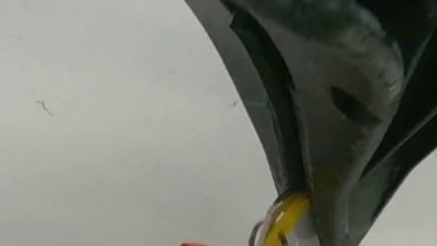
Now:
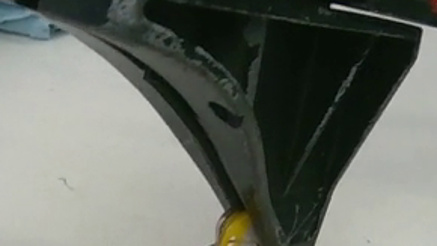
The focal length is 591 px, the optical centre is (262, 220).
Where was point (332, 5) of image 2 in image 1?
moved
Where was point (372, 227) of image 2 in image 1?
hidden
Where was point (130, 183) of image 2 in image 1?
[119, 113]
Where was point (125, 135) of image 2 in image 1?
[112, 61]
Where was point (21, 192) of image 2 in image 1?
out of view
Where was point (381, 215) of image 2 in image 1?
hidden
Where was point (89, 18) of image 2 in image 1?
moved
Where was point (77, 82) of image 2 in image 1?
out of view
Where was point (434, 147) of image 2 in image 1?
out of view
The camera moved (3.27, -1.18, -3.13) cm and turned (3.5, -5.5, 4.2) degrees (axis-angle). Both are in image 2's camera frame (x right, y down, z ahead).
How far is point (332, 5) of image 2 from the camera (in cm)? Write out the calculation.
Match in image 1: it moved, so can't triangulate
Estimated depth ≈ 12.1 cm
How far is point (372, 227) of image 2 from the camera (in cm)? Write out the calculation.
Match in image 1: hidden, so can't triangulate
Estimated depth ≈ 35.2 cm
